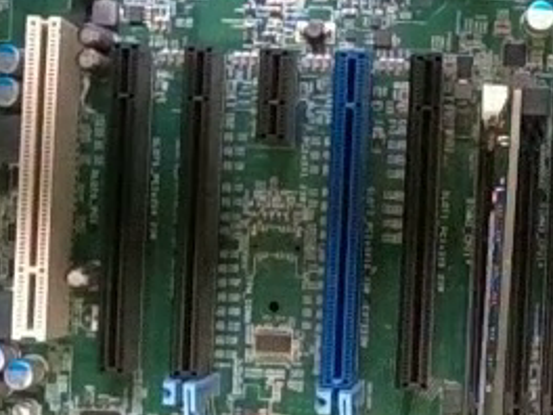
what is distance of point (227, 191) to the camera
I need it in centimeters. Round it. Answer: 24cm
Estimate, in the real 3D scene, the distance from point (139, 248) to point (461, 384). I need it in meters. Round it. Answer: 0.10m
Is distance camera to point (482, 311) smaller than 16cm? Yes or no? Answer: no
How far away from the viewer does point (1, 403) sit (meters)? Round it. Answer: 0.24m
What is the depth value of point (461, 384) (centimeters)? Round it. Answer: 22cm
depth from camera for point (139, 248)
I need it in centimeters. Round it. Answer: 24cm
